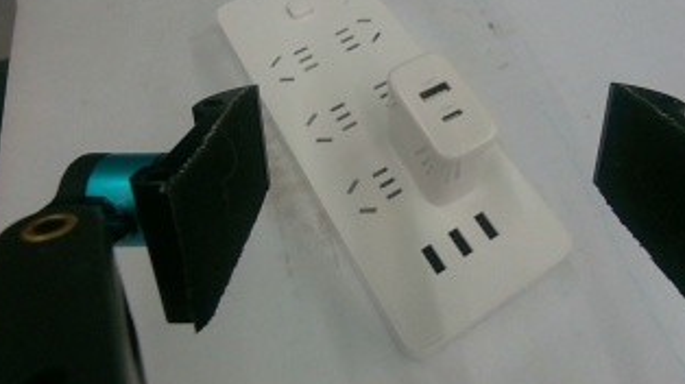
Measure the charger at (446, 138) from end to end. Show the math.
Actual size ~ 6.1 cm
Opposite edges: (401, 66), (475, 185)
Apparent size = sqrt((475 - 401)**2 + (185 - 66)**2) = 140 px
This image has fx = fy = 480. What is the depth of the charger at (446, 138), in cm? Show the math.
Distance = focal length * actual size / apparent size = 480 * 6.1 / 140 = 20.9 cm
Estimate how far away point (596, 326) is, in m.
0.22
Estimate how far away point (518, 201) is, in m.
0.21
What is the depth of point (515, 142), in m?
0.26
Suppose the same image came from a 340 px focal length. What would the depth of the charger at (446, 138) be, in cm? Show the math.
Distance = focal length * actual size / apparent size = 340 * 6.1 / 140 = 14.8 cm
